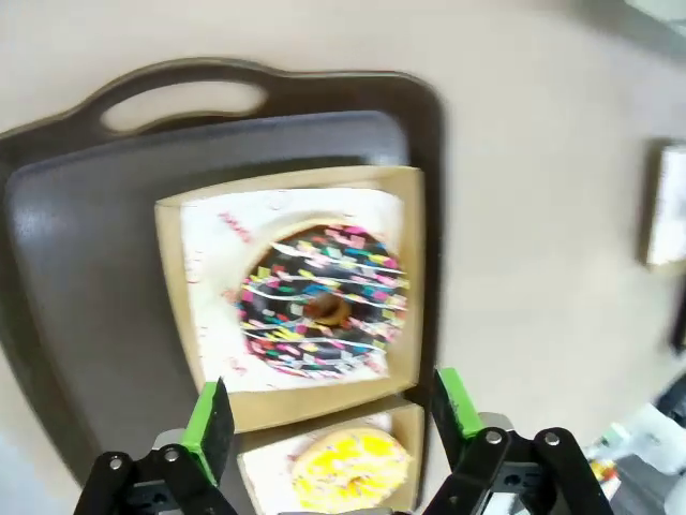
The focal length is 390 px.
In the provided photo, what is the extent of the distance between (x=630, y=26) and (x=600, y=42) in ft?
0.216

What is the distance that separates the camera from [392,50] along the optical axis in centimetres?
20.7

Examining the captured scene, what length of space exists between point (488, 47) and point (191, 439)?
0.270 meters

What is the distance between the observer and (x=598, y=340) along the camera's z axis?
0.370 metres

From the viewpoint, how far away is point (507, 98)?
0.237m

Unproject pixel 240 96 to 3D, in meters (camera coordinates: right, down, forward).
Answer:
(-0.054, -0.088, 0.188)

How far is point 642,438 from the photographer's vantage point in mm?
625

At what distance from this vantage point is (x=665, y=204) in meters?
0.332

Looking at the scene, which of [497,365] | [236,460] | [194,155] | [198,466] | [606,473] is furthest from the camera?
[606,473]

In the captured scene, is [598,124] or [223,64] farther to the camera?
[598,124]

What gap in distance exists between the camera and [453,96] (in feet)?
0.744

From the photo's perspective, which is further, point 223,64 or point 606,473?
point 606,473

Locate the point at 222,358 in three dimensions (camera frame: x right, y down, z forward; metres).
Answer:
(-0.067, 0.054, 0.206)

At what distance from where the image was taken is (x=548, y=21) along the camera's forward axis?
0.224 m

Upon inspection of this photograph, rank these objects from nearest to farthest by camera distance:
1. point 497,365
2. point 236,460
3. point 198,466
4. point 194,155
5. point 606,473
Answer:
point 198,466 < point 194,155 < point 236,460 < point 497,365 < point 606,473

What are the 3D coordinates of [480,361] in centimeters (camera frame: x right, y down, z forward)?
(12.0, 8.5, 31.3)

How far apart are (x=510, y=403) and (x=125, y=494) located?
0.368 meters

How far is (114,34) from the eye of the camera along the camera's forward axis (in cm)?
16.1

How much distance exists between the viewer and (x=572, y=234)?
29.8 cm

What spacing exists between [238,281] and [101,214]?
0.091 m

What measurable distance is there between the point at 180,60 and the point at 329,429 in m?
0.239

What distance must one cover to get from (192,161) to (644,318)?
0.537 m

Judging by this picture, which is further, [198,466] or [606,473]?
[606,473]
